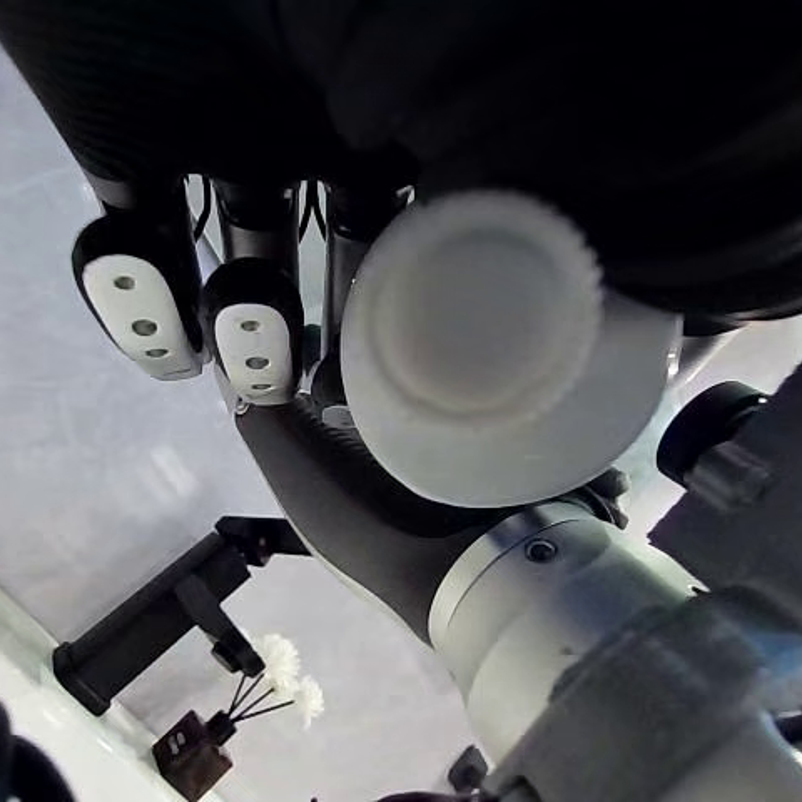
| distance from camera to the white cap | 0.065 meters. |
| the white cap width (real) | 0.044 meters. |
